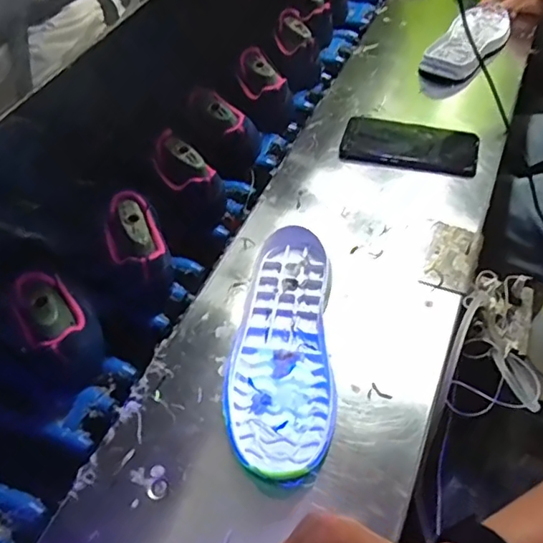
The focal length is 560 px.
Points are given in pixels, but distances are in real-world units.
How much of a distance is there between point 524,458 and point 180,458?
0.93 meters

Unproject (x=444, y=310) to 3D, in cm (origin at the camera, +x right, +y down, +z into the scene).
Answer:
(16.2, 3.7, 52.2)

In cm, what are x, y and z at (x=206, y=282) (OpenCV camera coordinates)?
(-6.6, 1.1, 56.9)

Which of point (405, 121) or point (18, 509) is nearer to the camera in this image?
point (18, 509)

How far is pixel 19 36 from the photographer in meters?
0.92

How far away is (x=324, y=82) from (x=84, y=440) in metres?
0.61

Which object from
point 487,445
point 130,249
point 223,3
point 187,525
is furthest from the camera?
point 487,445

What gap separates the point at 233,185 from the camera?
692 millimetres

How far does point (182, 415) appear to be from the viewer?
46.6 centimetres

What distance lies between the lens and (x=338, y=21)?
3.104 ft

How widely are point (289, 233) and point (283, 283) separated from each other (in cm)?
5.8

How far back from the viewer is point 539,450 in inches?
43.12

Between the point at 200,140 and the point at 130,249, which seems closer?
the point at 130,249

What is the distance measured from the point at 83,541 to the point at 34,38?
825 millimetres

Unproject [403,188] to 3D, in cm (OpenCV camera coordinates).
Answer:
(15.0, -9.5, 63.3)

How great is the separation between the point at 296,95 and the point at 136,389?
519 mm

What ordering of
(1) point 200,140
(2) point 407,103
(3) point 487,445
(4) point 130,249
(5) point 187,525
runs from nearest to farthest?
(5) point 187,525 → (4) point 130,249 → (1) point 200,140 → (2) point 407,103 → (3) point 487,445

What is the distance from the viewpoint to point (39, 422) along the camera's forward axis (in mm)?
509

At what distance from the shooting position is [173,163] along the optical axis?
61.9cm

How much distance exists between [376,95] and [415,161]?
0.467ft

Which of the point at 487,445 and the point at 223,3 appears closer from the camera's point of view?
the point at 223,3

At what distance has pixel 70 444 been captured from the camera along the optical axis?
0.49 metres

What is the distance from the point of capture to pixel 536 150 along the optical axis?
917 millimetres
